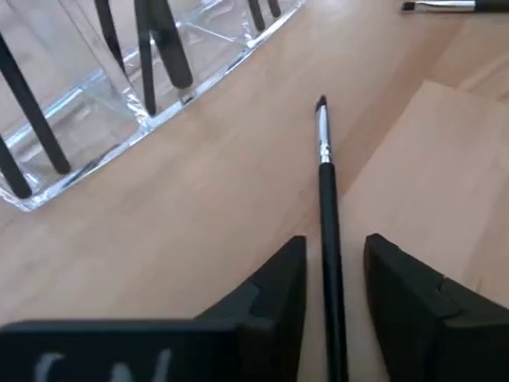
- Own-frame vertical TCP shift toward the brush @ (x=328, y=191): Up
